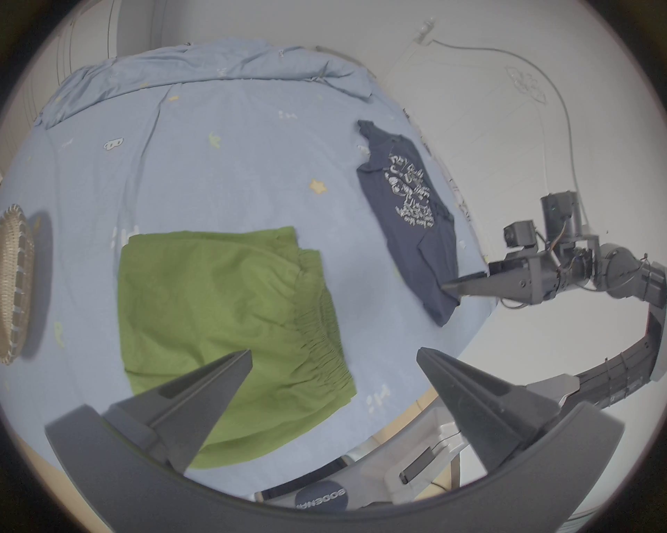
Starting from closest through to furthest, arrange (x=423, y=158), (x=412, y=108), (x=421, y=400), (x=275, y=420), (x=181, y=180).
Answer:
(x=275, y=420) → (x=181, y=180) → (x=421, y=400) → (x=423, y=158) → (x=412, y=108)

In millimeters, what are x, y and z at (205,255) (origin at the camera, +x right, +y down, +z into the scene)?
(-164, -13, 200)

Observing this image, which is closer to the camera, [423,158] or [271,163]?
[271,163]

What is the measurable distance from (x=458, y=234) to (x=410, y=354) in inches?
18.08

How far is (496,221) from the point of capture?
53.7 cm

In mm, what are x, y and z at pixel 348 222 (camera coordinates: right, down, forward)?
(29, -83, 338)

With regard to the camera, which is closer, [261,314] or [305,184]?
[261,314]

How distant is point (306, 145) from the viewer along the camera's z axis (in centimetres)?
35.6

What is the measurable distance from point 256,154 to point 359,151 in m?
0.277

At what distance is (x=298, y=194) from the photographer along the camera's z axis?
0.308 meters

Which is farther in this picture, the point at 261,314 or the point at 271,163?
the point at 271,163

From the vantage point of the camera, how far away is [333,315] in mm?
265

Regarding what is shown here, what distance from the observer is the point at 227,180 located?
0.255 metres

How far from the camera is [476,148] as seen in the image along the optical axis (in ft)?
1.730

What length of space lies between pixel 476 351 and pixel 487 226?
48.9 centimetres

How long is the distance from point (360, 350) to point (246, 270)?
211mm

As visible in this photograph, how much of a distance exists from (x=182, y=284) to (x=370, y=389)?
318 mm

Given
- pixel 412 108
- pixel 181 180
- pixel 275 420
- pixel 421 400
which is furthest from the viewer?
pixel 412 108

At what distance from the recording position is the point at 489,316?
501 millimetres

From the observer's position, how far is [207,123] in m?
0.263

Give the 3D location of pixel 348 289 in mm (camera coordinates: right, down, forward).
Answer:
(26, 39, 295)

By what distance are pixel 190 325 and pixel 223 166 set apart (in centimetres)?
26.0

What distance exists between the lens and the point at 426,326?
348 mm
